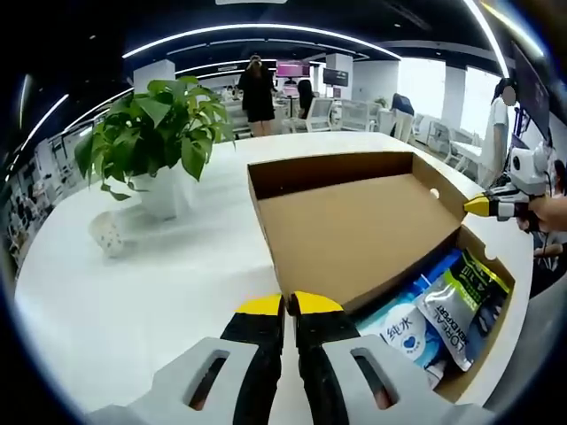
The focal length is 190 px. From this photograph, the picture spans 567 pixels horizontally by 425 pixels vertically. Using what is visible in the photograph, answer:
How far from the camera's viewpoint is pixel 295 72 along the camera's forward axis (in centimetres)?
263.1

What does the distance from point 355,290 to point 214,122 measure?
0.402 m

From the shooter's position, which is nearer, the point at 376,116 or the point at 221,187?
the point at 221,187

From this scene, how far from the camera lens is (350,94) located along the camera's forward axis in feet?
18.201

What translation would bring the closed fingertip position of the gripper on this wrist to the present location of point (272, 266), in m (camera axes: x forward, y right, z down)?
(0.153, -0.025, 0.035)

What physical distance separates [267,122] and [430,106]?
4412mm

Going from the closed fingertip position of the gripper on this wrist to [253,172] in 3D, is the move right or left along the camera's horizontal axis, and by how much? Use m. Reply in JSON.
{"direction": "left", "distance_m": 0.041}

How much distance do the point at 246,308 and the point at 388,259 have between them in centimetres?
15.1

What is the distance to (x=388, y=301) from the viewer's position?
17.5 centimetres

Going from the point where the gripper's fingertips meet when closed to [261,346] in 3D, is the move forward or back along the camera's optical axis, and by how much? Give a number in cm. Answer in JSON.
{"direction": "back", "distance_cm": 6.5}

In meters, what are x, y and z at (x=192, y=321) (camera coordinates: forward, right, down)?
(0.193, -0.130, 0.149)

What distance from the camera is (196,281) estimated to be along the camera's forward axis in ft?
0.814

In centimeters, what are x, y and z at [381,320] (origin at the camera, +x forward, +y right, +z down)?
(16.5, 10.2, 12.2)

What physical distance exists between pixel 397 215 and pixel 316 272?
13.4 centimetres

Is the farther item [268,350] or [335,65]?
[335,65]

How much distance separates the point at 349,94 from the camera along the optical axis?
5.528 metres

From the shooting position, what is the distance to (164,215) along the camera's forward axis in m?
0.360

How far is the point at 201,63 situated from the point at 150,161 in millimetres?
6511

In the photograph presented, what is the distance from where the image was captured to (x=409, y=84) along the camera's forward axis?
3655 millimetres

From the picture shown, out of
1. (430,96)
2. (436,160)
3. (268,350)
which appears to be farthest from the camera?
(430,96)

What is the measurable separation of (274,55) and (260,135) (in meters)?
4.673

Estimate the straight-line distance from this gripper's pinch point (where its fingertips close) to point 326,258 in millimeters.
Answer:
61

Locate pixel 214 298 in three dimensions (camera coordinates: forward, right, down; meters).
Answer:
(0.227, -0.106, 0.124)

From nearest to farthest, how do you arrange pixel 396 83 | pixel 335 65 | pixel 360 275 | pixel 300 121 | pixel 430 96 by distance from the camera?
pixel 360 275, pixel 300 121, pixel 430 96, pixel 396 83, pixel 335 65

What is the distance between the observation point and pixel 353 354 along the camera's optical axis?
5.4cm

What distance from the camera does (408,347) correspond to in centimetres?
13.0

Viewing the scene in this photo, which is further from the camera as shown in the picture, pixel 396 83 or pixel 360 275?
pixel 396 83
